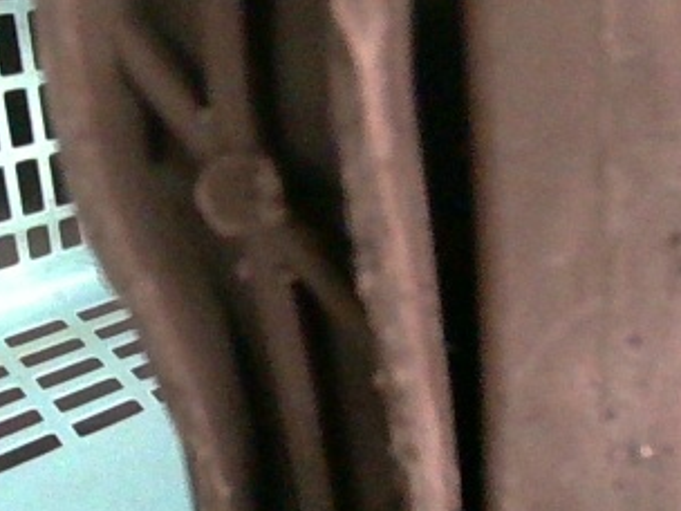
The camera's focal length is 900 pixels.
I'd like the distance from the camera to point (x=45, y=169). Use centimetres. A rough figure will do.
32

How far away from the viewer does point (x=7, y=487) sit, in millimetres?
263

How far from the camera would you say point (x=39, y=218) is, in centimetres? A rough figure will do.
33

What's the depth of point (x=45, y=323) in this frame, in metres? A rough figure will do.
0.34

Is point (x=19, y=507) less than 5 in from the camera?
No

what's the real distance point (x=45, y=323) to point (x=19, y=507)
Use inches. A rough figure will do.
4

